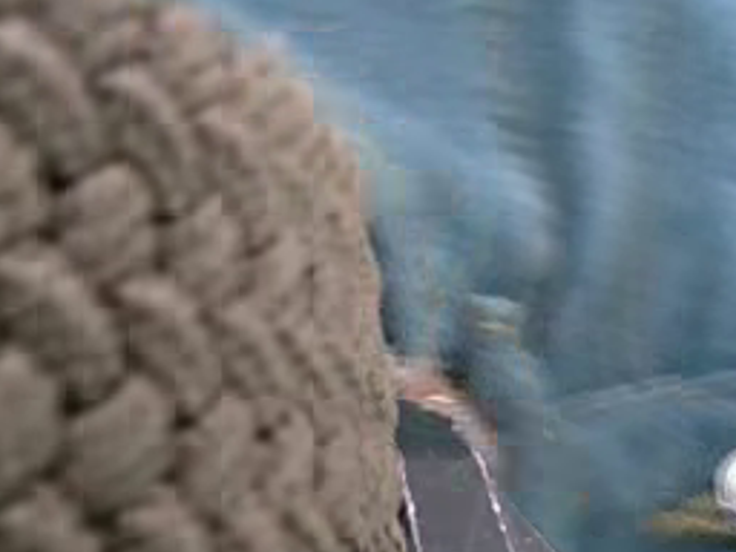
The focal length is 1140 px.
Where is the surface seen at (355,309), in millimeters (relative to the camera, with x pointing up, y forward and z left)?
(-2, 69, 1)

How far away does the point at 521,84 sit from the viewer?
199 mm

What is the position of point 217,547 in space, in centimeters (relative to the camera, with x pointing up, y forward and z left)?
(-1.3, 5.4, 0.7)

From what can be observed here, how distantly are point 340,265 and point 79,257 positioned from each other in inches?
0.75

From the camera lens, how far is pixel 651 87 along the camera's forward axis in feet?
0.73

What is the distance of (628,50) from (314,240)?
0.17 metres

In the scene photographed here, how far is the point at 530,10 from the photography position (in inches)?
8.04

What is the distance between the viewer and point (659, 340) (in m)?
0.21

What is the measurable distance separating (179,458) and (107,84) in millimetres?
19

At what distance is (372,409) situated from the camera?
0.07m

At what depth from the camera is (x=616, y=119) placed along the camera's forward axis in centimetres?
21.3

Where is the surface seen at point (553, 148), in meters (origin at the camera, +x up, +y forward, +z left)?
(0.022, 0.201, -0.031)

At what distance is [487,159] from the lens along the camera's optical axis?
191mm

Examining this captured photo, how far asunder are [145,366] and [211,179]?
11mm

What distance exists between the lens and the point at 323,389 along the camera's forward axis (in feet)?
0.20

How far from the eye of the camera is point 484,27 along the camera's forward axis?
7.72 inches
